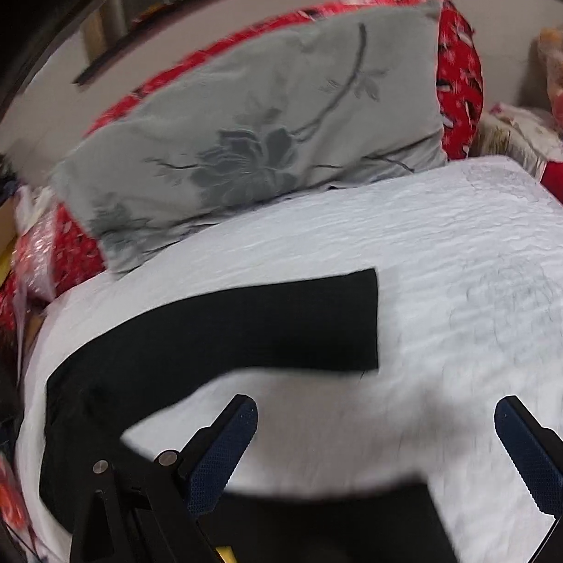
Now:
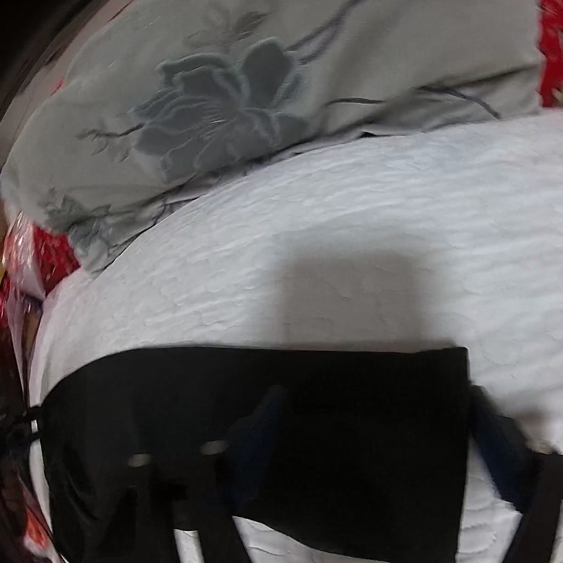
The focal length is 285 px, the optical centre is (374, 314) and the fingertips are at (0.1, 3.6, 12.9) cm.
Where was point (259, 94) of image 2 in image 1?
[273, 159]
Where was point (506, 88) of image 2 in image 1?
[415, 153]
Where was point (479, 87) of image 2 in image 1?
[398, 154]
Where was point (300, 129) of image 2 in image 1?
[292, 183]
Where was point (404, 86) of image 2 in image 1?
[354, 157]
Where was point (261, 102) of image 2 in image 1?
[273, 163]
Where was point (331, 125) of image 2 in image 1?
[310, 181]
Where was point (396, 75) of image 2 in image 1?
[349, 150]
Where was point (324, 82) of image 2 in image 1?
[309, 155]
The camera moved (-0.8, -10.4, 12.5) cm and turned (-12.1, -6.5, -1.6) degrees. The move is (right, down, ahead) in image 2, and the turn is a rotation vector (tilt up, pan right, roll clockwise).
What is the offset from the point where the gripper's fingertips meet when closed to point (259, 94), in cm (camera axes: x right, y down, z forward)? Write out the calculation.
Match in image 1: (273, 159)
Lens distortion: too large to triangulate
Depth: about 15.0 cm
Right of the camera: about -8.5 cm
Down from the camera: about -16.2 cm
Offset = (right, down, depth) - fingertips = (-8.5, -16.2, 15.0) - (0.1, 3.6, 12.9) = (-8.6, -19.8, 2.1) cm
If I closed now, would that point be between the fingertips? no
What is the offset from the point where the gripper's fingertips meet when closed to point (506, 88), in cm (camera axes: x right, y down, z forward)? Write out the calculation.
Match in image 1: (415, 153)
Lens distortion: too large to triangulate
Depth: about 16.4 cm
Right of the camera: about 11.1 cm
Down from the camera: about -19.1 cm
Offset = (right, down, depth) - fingertips = (11.1, -19.1, 16.4) - (0.1, 3.6, 12.9) = (11.0, -22.7, 3.5) cm
If I closed now, would that point be between the fingertips? no
